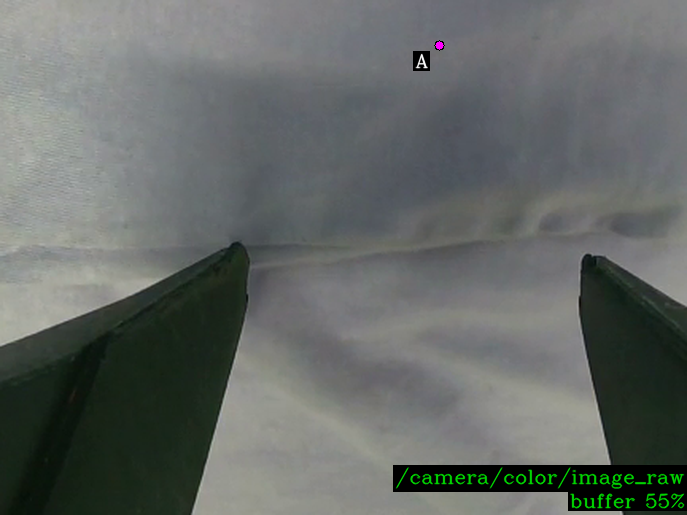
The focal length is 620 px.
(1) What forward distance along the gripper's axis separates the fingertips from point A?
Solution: Along the gripper's pointing direction, point A lies ahead of the fingertips by 0.04 m.
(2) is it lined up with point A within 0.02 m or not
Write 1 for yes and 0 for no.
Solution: 0
